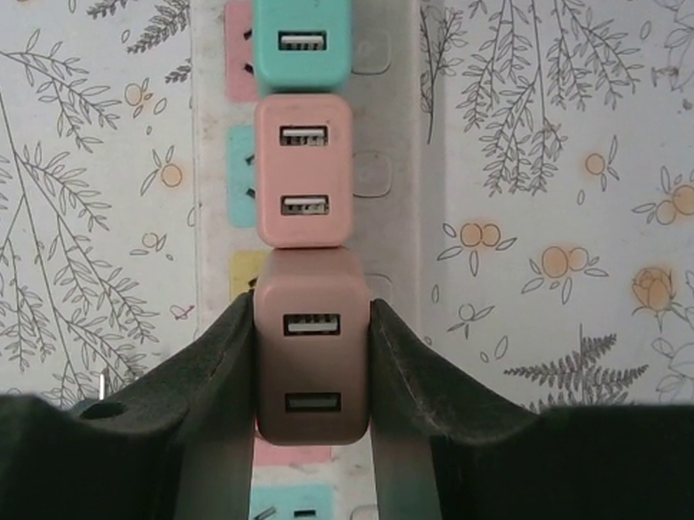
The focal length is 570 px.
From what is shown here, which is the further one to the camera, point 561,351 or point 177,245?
point 561,351

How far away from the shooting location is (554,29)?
22.5 centimetres

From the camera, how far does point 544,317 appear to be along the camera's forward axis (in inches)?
9.32

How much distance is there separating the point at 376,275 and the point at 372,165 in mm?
38

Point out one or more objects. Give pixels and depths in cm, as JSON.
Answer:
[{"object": "teal plug", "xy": [301, 10], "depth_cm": 13.3}, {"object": "brown plug", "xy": [311, 368], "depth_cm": 13.0}, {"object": "pink plug", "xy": [304, 189], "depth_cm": 13.6}, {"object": "white power strip", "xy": [393, 182], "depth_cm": 19.6}]

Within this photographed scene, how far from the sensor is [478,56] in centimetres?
22.3

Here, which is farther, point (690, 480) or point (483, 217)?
point (483, 217)

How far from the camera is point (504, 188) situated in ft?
0.753

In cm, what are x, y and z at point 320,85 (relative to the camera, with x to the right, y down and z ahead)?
(-0.7, -4.3, 13.7)

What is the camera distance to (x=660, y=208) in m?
0.237

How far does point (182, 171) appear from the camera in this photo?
21.5cm

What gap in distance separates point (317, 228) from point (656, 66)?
7.01 inches

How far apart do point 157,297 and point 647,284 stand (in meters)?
0.201

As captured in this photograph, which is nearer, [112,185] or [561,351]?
[112,185]

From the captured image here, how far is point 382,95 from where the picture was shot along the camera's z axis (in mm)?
192

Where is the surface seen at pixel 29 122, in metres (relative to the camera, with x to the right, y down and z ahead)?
(-0.121, -0.053, 0.207)

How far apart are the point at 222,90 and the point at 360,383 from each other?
0.109m

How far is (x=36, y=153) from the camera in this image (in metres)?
0.209
